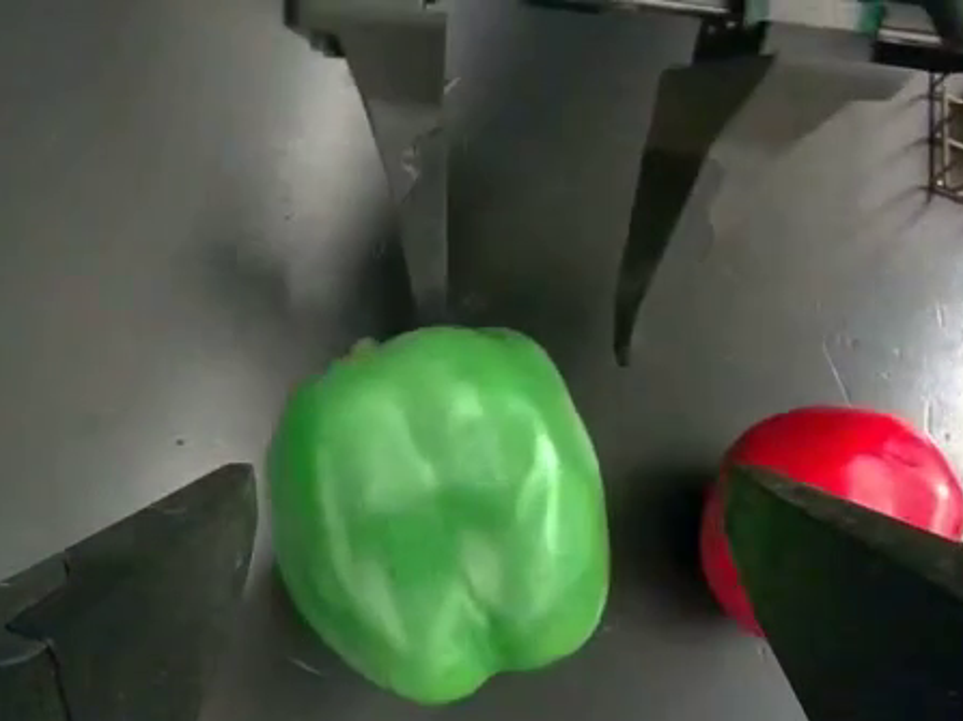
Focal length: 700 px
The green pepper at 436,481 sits 0.139 m from the camera.
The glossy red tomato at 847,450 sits 0.174 m from the camera.
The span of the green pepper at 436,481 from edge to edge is 0.070 m.
